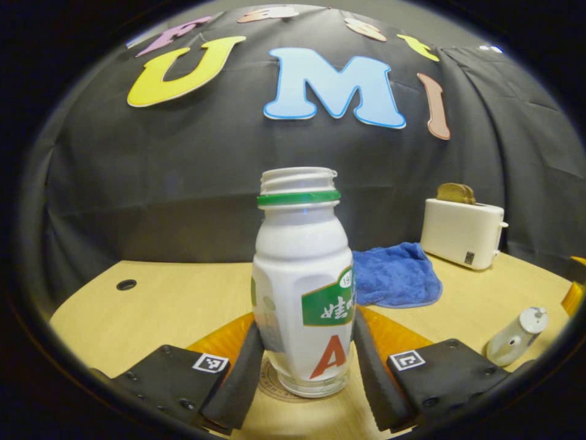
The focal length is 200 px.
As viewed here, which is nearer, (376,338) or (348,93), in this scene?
(376,338)

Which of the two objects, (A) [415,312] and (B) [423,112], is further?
(B) [423,112]

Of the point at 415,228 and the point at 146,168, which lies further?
the point at 415,228

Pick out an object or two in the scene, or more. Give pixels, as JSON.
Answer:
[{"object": "teapot", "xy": [515, 338]}, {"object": "round coaster", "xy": [273, 386]}, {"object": "white water bottle", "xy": [300, 257]}]

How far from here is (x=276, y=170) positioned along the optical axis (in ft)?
0.288

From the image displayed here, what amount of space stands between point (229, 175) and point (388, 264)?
1.290ft

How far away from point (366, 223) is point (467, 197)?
0.286 metres

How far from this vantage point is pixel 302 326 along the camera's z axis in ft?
0.265

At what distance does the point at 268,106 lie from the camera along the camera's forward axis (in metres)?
0.374

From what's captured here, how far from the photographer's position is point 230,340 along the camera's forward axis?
0.292 feet

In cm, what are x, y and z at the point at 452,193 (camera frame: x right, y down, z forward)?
(40.2, -8.0, 37.1)

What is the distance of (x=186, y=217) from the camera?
40.2cm

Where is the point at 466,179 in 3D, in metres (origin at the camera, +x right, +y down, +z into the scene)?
(0.630, -0.176, 0.487)

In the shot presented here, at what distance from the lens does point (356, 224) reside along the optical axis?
45.7cm

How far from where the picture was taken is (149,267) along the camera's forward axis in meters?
0.397

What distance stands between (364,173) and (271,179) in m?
0.403

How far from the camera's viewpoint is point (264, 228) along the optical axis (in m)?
0.093

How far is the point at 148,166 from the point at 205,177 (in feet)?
0.550
